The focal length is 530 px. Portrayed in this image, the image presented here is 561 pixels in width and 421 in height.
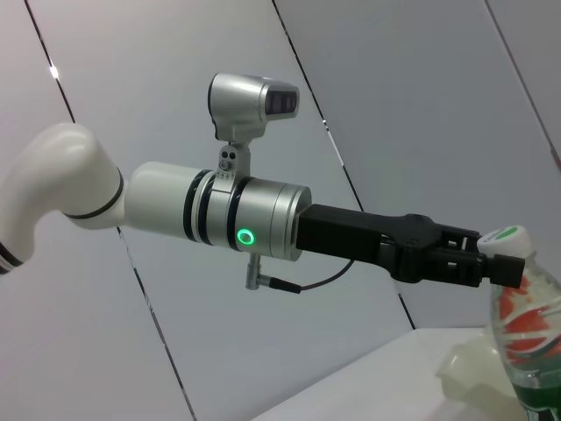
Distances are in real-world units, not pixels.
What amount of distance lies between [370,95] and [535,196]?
11.94 inches

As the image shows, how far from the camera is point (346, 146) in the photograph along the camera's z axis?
3.059 ft

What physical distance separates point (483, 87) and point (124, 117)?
0.55 metres

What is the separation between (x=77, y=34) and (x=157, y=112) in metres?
0.18

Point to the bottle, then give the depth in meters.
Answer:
(523, 317), 0.353 meters

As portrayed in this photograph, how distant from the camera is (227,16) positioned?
943 mm

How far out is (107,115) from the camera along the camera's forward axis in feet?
2.82

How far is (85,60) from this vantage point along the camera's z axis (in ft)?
2.84

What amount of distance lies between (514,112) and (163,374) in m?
0.61

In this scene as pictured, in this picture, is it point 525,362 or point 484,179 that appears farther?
point 484,179

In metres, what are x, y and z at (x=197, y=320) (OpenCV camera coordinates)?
(-0.140, 0.172, 0.842)

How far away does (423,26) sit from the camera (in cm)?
69.4

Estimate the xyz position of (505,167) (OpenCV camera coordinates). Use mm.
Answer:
(269, -54, 658)

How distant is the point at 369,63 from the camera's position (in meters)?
0.81

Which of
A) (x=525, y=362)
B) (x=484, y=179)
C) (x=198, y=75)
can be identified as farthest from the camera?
(x=198, y=75)

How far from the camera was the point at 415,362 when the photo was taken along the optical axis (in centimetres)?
75.7

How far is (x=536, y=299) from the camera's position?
35.2 cm

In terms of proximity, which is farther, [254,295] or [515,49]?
[254,295]
